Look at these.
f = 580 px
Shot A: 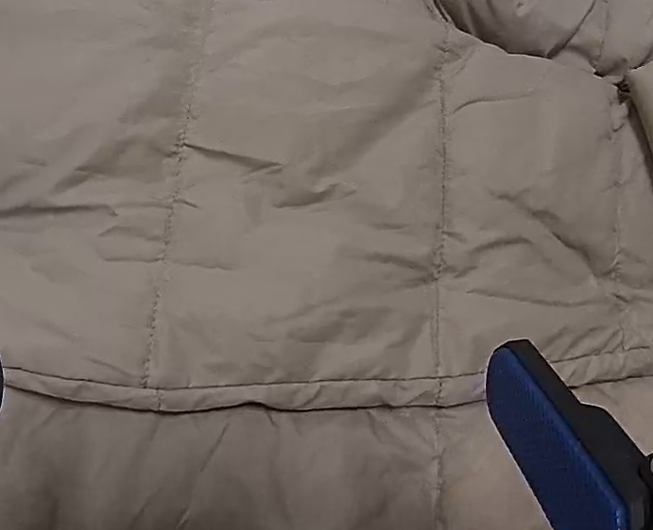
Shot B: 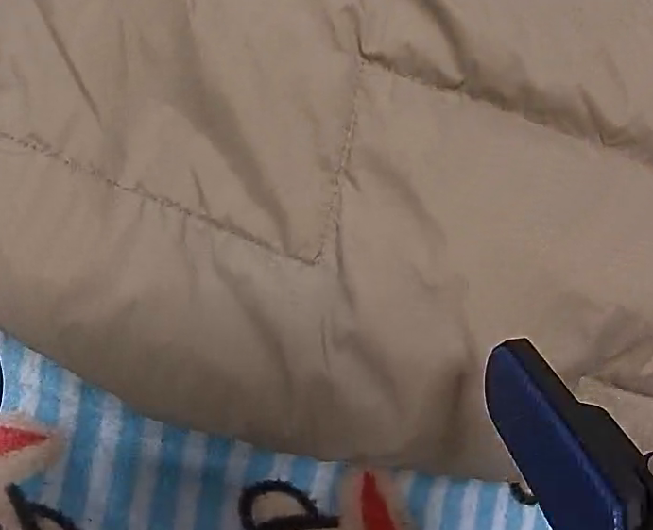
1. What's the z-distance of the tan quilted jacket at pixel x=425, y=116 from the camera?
14.8 cm
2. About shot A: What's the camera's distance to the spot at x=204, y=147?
19.1 cm
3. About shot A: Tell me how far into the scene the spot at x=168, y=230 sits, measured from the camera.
18.2 cm
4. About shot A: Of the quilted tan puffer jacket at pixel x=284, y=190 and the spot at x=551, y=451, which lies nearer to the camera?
the spot at x=551, y=451
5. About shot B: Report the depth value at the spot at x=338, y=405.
14.2 cm
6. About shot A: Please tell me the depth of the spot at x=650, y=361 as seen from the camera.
24.0 cm
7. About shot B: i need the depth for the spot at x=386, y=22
14.7 cm
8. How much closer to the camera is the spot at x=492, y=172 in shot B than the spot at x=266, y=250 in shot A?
4.4 cm
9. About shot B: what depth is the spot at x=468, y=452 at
15.1 cm
